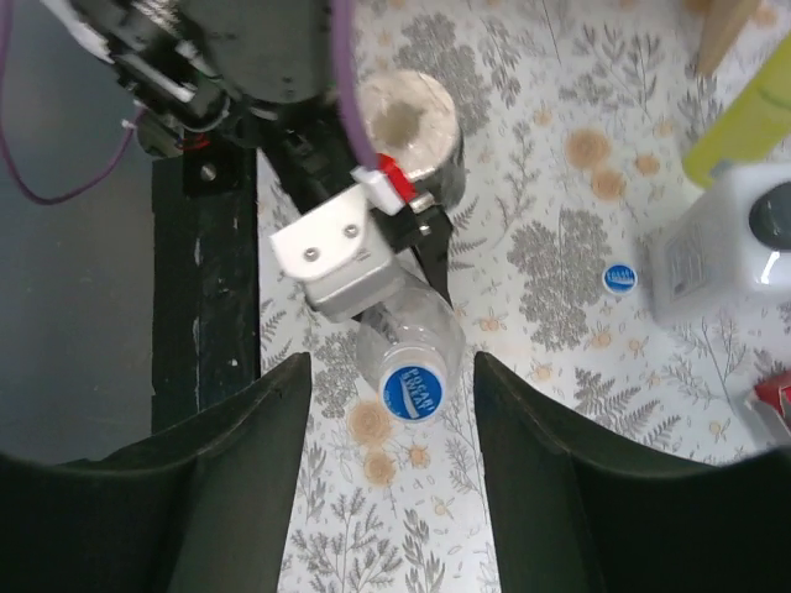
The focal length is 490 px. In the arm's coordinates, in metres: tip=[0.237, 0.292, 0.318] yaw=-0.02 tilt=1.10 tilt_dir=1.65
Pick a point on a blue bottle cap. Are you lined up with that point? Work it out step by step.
Blue bottle cap: at (619, 278)
Going straight down, the gripper lands at: (418, 375)
Gap right in the image ≈ 0.137 m
Gap up in the image ≈ 0.095 m
Image right, in the arm's axes = (cos(yaw), sin(yaw)) = (cos(-0.02), sin(-0.02)) = (1.000, -0.020)
Image up, in the arm's axes = (-sin(yaw), cos(yaw)) = (0.020, 1.000)
Move = gap right · image right + gap up · image up = 0.137 · (1.000, -0.020) + 0.095 · (0.020, 1.000) = (0.139, 0.092) m
New position = tip + move = (0.237, 0.292) + (0.139, 0.092) = (0.376, 0.384) m
Distance to move = √(0.139² + 0.092²) = 0.167 m
Lined up (within 0.02 m)? 0.167 ≥ 0.02, so no
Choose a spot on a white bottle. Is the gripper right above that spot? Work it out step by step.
White bottle: at (723, 256)
Going straight down, the gripper lands at: (418, 375)
Gap right in the image ≈ 0.165 m
Gap up in the image ≈ 0.073 m
Image right, in the arm's axes = (cos(yaw), sin(yaw)) = (cos(-0.02), sin(-0.02)) = (1.000, -0.020)
Image up, in the arm's axes = (-sin(yaw), cos(yaw)) = (0.020, 1.000)
Move = gap right · image right + gap up · image up = 0.165 · (1.000, -0.020) + 0.073 · (0.020, 1.000) = (0.166, 0.070) m
New position = tip + move = (0.237, 0.292) + (0.166, 0.070) = (0.403, 0.362) m
Distance to move = √(0.166² + 0.070²) = 0.180 m
Lined up (within 0.02 m)? 0.180 ≥ 0.02, so no
